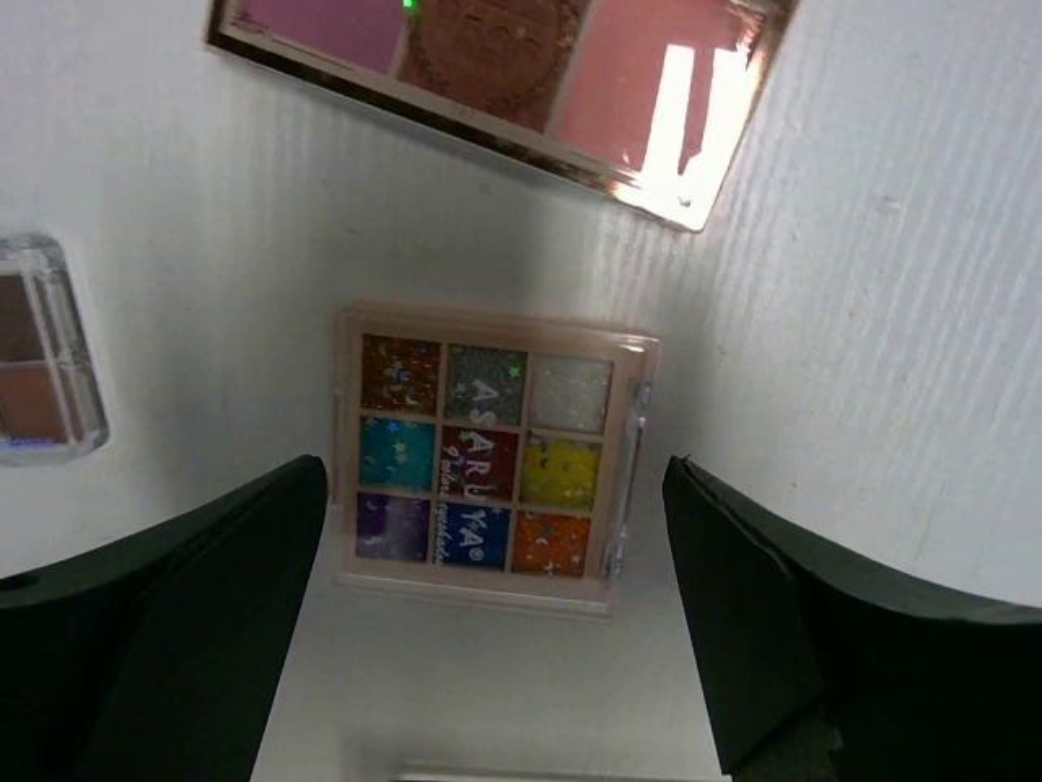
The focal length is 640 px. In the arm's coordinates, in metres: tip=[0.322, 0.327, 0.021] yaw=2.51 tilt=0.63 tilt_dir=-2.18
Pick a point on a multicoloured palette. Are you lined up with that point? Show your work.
Multicoloured palette: pixel (489, 460)
Where the gripper would land if lowered straight down: (494, 470)
Gap right in the picture: about 0.000 m
Gap up in the picture: about 0.002 m
Picture right, in the arm's axes = (cos(yaw), sin(yaw)) = (cos(2.51), sin(2.51)) = (-0.807, 0.590)
Picture up, in the arm's axes = (-sin(yaw), cos(yaw)) = (-0.590, -0.807)
Move = gap right * picture right + gap up * picture up = 0.000 * (-0.807, 0.590) + 0.002 * (-0.590, -0.807) = (-0.001, -0.002) m
Goal = tip + move = (0.322, 0.327) + (-0.001, -0.002) = (0.321, 0.325) m
Length of the move = sqrt((-0.001)^2 + (-0.002)^2) = 0.002 m
Lined up (within 0.02 m)? 0.002 < 0.02, so yes
